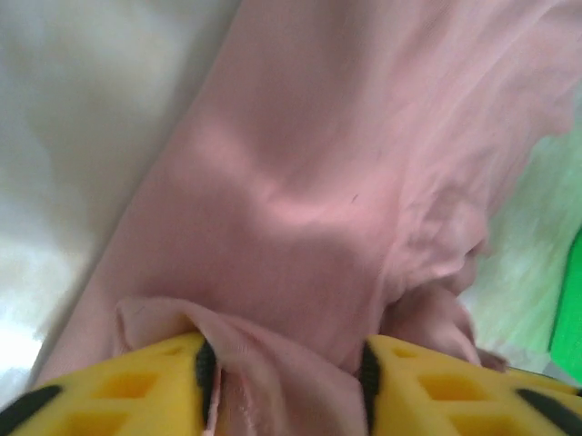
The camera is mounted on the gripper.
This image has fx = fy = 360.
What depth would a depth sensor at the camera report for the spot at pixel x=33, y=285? 10.0 cm
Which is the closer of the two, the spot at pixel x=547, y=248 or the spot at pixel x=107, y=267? The spot at pixel x=107, y=267
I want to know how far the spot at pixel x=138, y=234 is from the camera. 10.9 cm
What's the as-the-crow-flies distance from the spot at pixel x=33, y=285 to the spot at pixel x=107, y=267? 2.0 cm
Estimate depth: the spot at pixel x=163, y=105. 10.2 cm
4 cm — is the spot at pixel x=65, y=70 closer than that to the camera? No
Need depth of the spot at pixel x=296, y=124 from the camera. 11.9 cm
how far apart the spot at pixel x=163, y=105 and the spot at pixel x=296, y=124 4.2 cm
